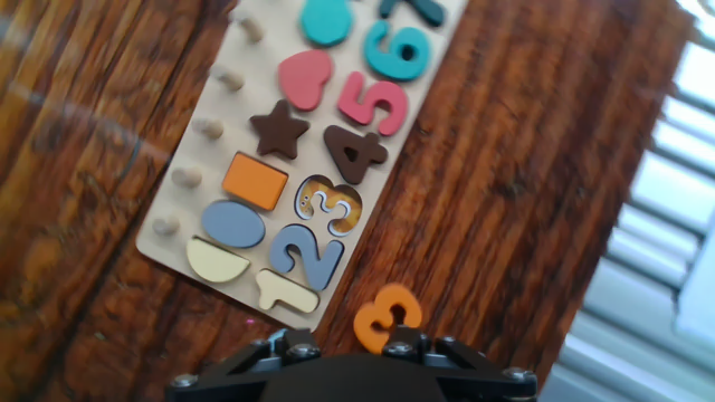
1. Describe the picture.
A wooden puzzle board with colourful numbers and shapes lies on a brown wooden surface, with a loose orange piece near a black gripper.
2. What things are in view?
Puzzle board, number and shape pieces, wooden surface, gripper
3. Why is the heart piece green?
The heart piece is actually pinkish red, not green.
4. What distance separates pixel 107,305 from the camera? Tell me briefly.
36.8 centimetres or so.
